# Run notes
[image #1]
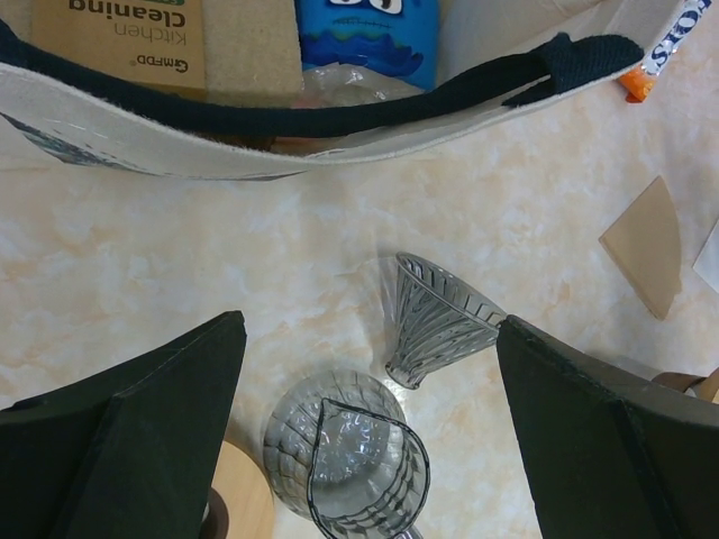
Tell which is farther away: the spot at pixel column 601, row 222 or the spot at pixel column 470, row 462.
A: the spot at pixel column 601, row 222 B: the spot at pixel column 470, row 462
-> A
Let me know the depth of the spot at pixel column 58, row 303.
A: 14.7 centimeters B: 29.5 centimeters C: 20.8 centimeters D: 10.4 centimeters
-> B
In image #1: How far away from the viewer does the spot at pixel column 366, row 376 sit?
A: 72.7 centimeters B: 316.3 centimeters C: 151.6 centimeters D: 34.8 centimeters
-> D
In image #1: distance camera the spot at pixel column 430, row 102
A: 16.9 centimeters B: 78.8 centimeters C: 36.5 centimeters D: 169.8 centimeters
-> A
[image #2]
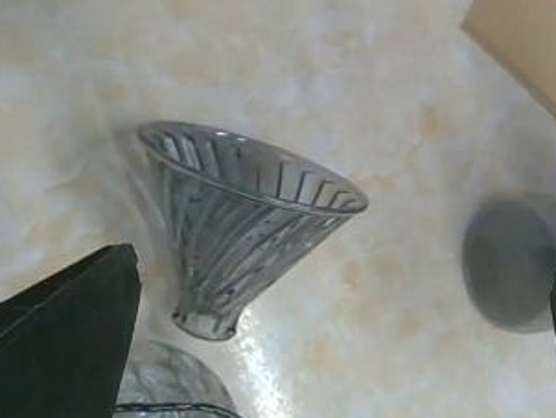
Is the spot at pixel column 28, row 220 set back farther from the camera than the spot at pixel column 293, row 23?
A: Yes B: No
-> B
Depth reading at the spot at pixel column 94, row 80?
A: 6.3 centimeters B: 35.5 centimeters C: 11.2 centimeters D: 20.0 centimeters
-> B
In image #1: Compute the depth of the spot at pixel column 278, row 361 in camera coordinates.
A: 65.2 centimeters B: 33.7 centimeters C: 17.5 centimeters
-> B
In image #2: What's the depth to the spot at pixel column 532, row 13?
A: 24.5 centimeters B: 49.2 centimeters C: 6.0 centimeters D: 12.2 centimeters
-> B
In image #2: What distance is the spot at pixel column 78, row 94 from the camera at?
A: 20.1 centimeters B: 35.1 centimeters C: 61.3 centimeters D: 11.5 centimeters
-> B
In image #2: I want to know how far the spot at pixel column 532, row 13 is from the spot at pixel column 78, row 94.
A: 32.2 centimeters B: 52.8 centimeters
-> A
